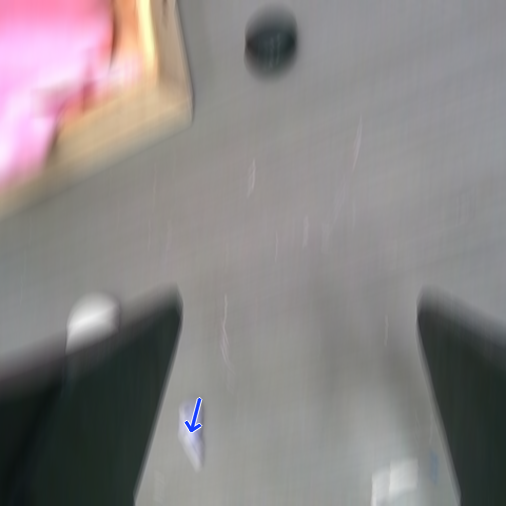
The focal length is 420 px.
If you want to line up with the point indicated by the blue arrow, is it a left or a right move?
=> left
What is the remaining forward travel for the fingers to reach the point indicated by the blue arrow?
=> 0.5 inches
